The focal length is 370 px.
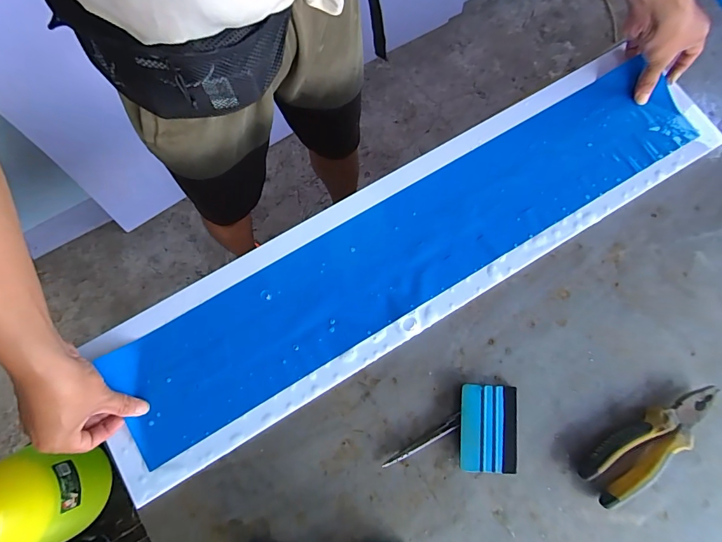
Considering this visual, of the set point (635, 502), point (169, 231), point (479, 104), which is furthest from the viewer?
point (479, 104)

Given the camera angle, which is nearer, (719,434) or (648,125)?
(719,434)

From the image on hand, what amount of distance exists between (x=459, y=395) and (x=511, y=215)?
0.244m

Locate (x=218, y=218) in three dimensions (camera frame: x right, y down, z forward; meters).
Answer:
(-0.294, -0.106, 0.764)

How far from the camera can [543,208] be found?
0.508 metres

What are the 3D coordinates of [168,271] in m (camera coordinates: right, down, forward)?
(-0.649, 0.006, 1.238)

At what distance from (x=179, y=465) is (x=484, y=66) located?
1.582m

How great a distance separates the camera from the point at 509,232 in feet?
1.627

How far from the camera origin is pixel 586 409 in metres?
0.454

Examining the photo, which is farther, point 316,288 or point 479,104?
point 479,104

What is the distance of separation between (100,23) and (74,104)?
1.014 meters

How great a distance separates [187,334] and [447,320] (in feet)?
1.071

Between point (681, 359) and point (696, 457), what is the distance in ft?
0.376

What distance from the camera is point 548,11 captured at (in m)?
1.514

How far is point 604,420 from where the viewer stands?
44.9 cm

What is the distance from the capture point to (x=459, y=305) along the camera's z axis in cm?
47.2

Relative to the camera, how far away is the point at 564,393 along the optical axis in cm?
45.9

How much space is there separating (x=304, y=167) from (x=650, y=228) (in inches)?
41.89

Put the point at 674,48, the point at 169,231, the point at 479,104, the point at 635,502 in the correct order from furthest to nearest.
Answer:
the point at 479,104, the point at 169,231, the point at 674,48, the point at 635,502

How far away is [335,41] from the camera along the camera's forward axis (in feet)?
1.789

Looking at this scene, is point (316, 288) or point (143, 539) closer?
point (316, 288)

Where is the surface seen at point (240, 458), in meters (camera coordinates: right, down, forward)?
(-0.142, 0.221, 0.422)

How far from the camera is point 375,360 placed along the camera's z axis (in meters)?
0.453
